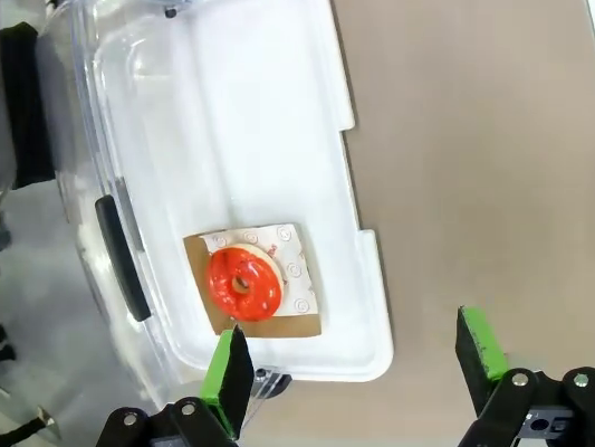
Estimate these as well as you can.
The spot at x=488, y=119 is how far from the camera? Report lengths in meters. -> Approx. 0.33 m
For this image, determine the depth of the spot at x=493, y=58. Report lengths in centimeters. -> Approx. 32 cm
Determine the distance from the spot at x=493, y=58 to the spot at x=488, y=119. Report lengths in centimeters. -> Approx. 6 cm
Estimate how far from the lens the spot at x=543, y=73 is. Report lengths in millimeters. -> Approx. 303 mm
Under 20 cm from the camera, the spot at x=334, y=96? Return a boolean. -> False
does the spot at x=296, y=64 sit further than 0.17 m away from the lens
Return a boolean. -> True
